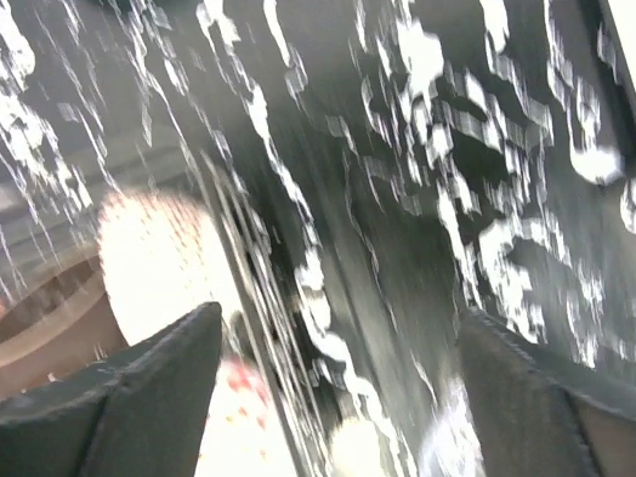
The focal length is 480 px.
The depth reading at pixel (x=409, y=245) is 33.8 cm.
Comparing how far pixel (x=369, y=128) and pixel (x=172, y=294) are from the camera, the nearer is pixel (x=172, y=294).
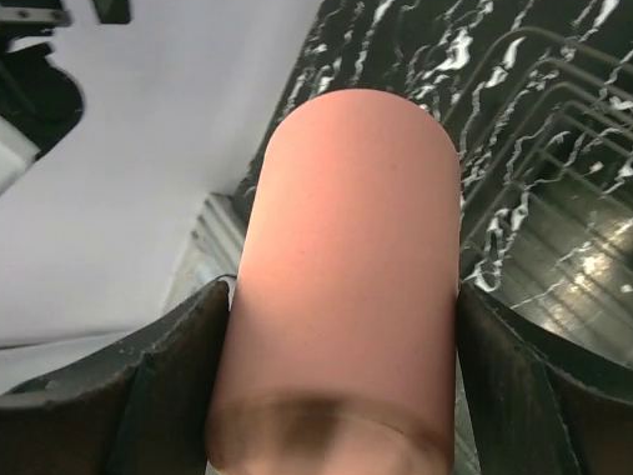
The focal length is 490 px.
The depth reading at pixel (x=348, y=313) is 11.3 cm.
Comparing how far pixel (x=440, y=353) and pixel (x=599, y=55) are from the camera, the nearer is pixel (x=440, y=353).
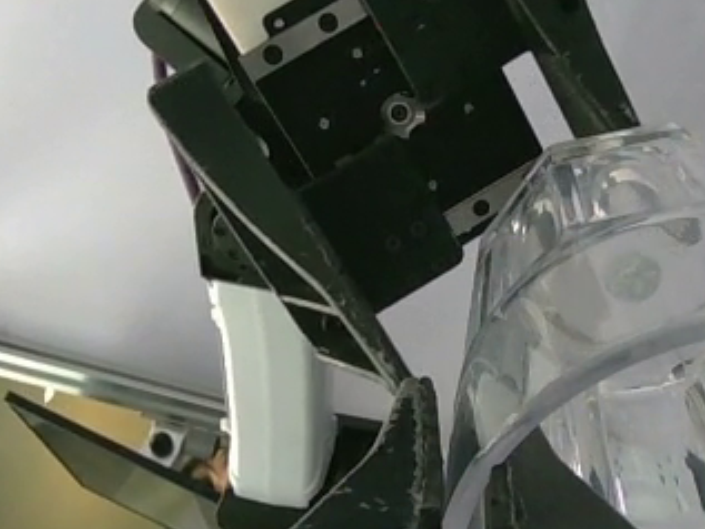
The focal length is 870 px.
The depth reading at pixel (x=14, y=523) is 330.9 cm.
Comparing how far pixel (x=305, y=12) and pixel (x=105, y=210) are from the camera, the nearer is pixel (x=305, y=12).
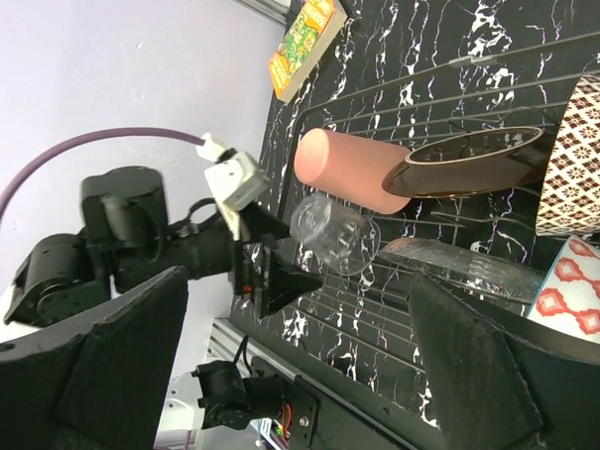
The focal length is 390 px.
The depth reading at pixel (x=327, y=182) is 41.7 cm.
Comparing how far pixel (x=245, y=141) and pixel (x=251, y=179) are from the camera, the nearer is pixel (x=251, y=179).
